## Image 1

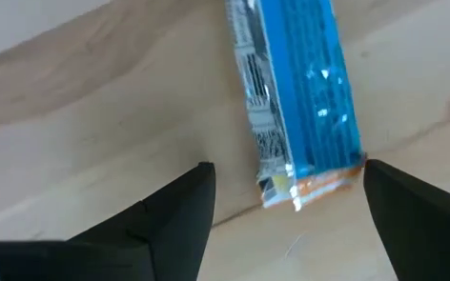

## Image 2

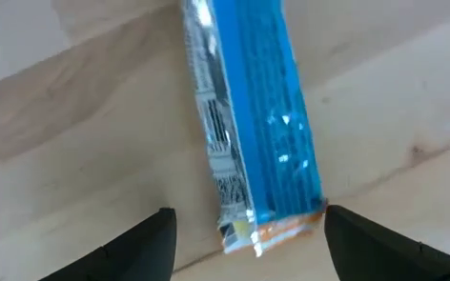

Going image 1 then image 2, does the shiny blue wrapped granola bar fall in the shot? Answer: Yes
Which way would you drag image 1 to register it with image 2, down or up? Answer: Down
